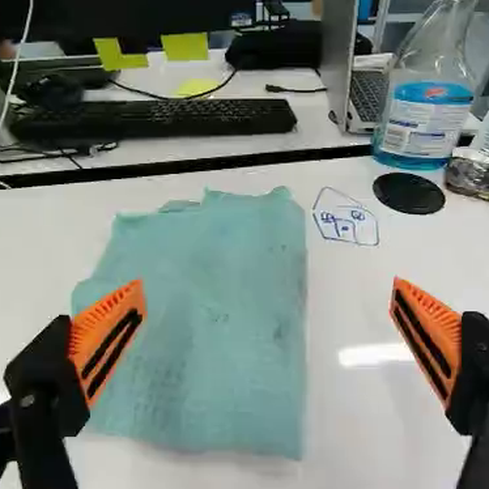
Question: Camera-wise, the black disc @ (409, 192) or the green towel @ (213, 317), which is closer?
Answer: green towel

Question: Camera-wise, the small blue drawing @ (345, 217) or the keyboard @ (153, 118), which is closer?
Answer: small blue drawing

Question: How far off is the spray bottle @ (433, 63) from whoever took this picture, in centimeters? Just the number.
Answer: 37.0

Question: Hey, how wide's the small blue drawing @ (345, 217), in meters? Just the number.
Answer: 0.076

